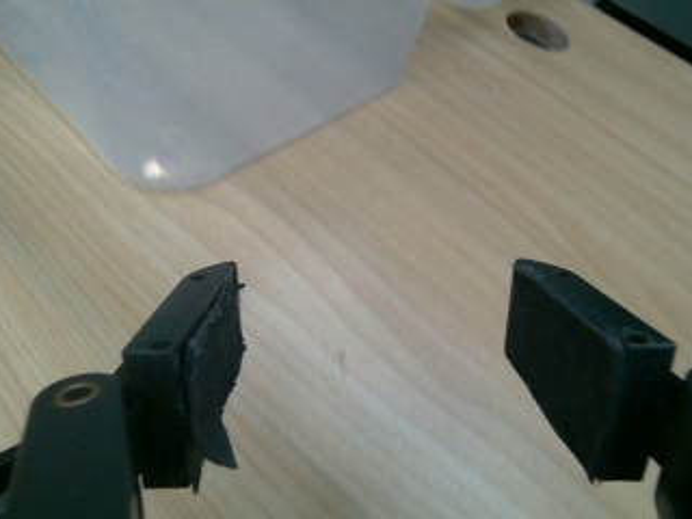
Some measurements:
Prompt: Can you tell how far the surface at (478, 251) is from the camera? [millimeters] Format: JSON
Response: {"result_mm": 215}

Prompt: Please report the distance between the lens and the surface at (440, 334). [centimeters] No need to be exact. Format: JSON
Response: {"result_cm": 19}

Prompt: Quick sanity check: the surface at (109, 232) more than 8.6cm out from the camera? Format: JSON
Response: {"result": true}

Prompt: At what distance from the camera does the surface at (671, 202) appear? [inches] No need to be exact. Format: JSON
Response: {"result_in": 10}

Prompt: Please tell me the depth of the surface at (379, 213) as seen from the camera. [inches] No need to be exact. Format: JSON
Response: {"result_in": 8}

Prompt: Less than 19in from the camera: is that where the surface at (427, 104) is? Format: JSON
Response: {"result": true}

